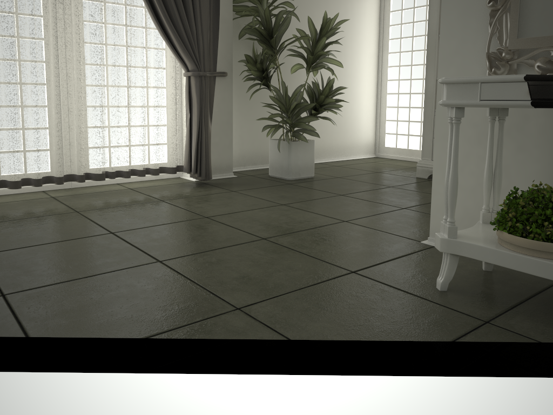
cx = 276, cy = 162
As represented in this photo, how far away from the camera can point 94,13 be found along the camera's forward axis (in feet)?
11.5

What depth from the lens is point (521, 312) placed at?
1643mm

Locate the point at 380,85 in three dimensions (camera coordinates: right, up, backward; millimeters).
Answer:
(1341, 989, -6149)

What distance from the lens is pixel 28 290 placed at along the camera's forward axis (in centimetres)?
179

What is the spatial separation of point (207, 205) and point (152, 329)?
1.81 m

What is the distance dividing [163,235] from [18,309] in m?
0.95

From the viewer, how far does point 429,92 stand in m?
4.48

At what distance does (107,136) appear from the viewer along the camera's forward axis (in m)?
3.73

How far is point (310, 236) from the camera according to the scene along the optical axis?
2.54 metres

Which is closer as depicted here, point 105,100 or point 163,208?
point 163,208

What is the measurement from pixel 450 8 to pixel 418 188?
6.59 feet

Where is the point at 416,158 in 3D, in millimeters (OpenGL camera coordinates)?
(1706, 53, -5805)

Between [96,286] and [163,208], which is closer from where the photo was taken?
[96,286]

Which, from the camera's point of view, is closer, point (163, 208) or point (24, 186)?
point (163, 208)

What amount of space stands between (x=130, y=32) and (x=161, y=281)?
2412 millimetres

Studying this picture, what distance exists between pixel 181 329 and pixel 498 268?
1.39m

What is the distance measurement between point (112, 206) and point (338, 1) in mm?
3714

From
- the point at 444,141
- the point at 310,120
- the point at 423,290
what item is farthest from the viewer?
the point at 310,120

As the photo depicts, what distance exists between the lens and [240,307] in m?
1.66

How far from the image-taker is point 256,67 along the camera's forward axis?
437 cm

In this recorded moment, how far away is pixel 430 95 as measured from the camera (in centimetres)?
447

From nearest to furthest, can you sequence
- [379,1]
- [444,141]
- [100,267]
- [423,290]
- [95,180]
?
1. [423,290]
2. [100,267]
3. [444,141]
4. [95,180]
5. [379,1]

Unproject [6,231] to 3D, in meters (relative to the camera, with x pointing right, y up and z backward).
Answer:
(-1.46, -0.37, -2.58)
